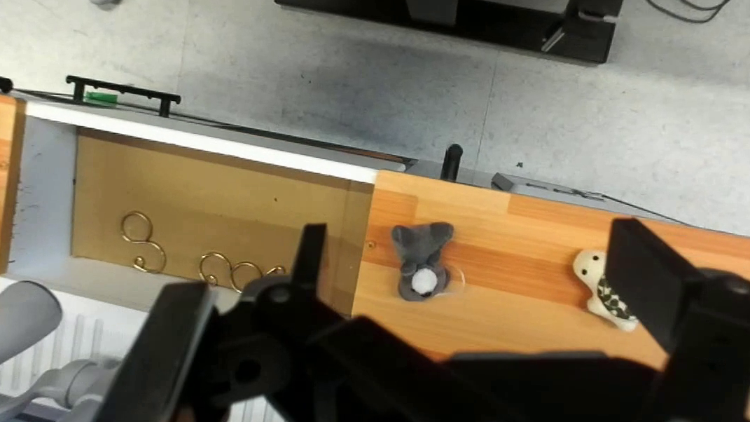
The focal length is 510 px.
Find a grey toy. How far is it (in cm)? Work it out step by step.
Position in the image: (420, 241)
Opposite edges: (421, 225), (428, 298)
Size in the image = √((428 - 421)² + (298 - 225)²) = 73 px
Actual size ≈ 5.9 cm
Distance = focal length · actual size / size in the image = 510 · 5.9 / 73 = 41.2 cm
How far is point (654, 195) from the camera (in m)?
0.999
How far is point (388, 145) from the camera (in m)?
1.032
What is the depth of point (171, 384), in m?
0.087
